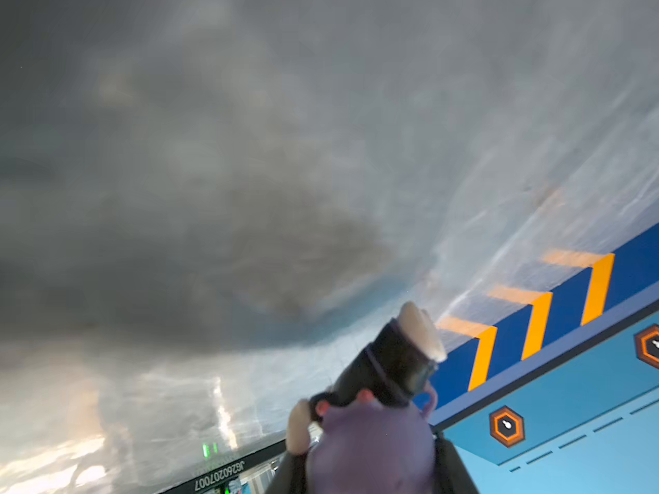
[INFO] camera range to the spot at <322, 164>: 4.2 cm
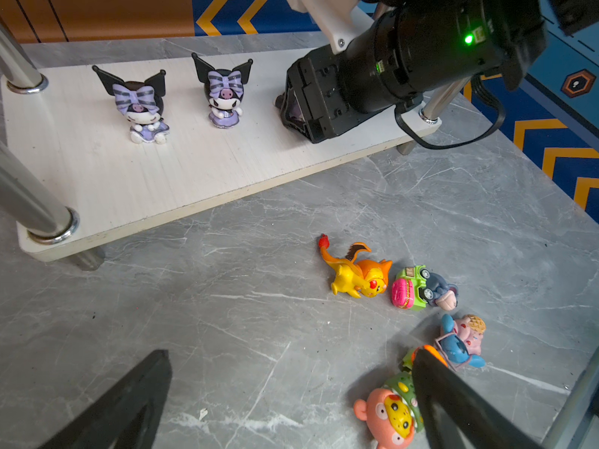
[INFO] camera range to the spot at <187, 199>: 22.3 cm
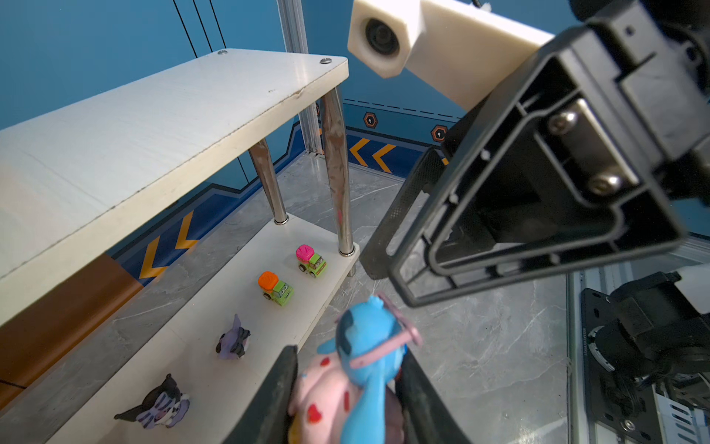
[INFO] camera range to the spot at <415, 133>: 66.4 cm
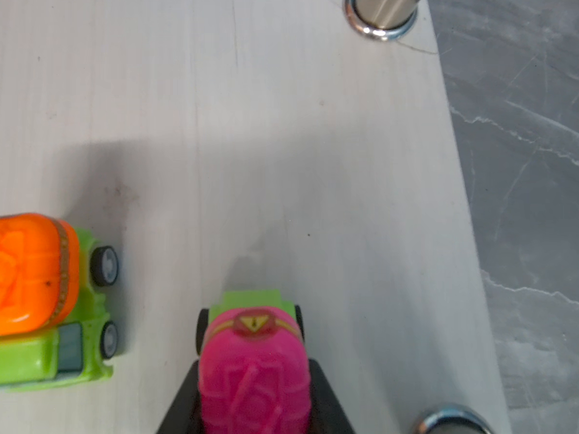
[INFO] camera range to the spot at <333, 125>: 12.9 cm
